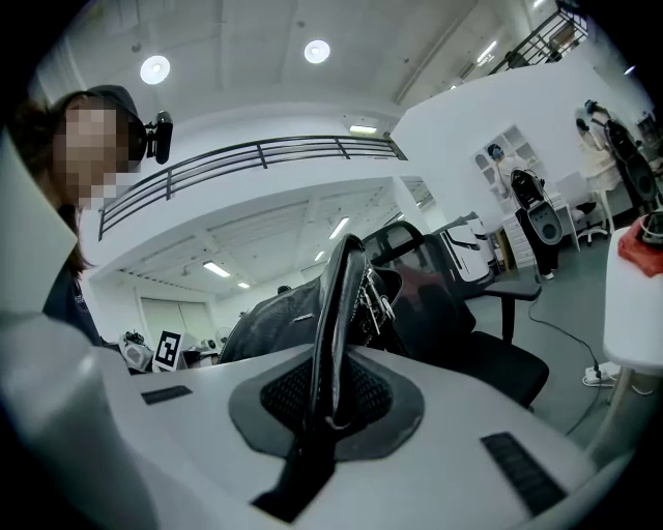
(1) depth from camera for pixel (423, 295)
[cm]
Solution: About 69.4 centimeters from the camera.
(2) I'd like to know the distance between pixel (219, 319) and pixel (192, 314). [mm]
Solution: Around 947 millimeters, point to point.
